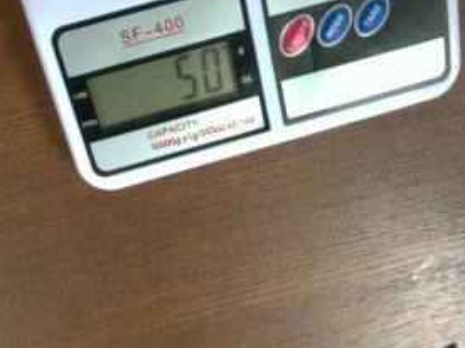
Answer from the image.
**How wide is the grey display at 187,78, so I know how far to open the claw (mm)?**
That'd be about 17 mm.

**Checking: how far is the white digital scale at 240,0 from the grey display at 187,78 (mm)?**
The distance is about 32 mm.

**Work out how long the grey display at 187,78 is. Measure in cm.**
Around 5.1 cm, longest side.

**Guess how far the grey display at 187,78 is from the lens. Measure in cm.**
About 19.7 cm.

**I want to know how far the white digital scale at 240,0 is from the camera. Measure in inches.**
About 7.5 in from the camera.

